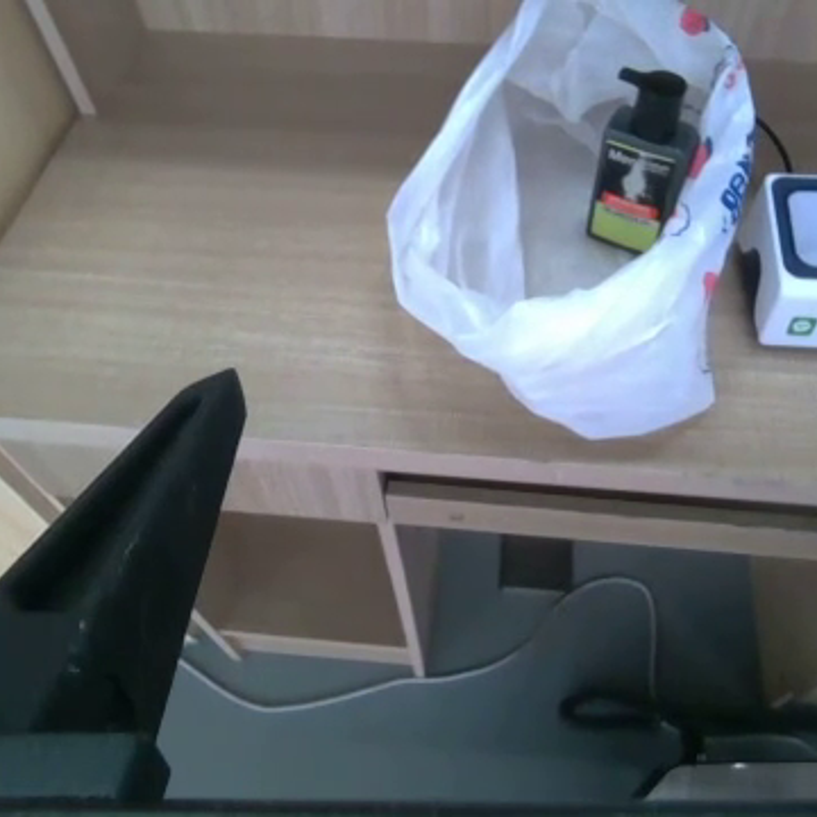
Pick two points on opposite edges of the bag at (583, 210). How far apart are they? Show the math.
True size ≈ 22.0 cm
Edge pixels: (405, 182), (732, 235)
Apparent size = √((732 − 405)² + (235 − 182)²) = 331 px
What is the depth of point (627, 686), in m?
1.084
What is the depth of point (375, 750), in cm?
104.2
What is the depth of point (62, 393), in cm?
50.7
